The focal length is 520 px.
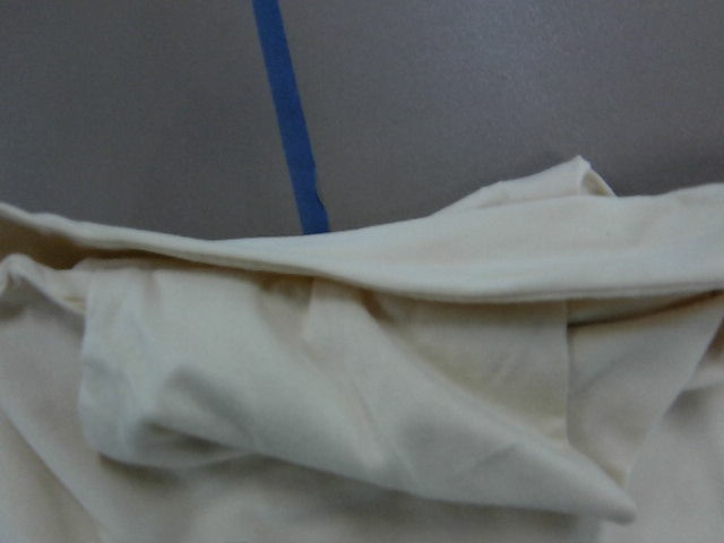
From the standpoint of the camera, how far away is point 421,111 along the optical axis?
188 millimetres

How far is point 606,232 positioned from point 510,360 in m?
0.050

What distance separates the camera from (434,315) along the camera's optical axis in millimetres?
159

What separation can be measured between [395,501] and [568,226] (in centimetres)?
10.1

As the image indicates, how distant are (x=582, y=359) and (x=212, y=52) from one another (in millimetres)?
171

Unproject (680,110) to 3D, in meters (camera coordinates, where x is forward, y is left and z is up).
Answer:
(0.178, -0.108, 0.055)

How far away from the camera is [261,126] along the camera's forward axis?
194 millimetres

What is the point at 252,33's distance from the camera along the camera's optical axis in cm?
20.0

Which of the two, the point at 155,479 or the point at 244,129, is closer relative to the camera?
the point at 155,479

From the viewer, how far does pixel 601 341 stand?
156 millimetres

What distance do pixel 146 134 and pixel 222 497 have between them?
13.4 cm

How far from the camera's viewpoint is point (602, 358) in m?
0.155

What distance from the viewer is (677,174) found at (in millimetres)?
176

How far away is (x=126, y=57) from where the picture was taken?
20.4 centimetres

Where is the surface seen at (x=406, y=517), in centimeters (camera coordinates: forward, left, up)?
(16.0, -1.3, -7.6)

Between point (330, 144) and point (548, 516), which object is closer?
point (548, 516)

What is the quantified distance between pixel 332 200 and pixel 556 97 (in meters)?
0.087

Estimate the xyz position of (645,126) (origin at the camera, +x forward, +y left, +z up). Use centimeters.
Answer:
(17.9, -9.6, 4.9)

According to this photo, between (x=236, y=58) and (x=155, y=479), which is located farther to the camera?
(x=236, y=58)

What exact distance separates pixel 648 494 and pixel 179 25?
231 mm

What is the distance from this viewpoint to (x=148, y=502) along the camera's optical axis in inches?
6.73
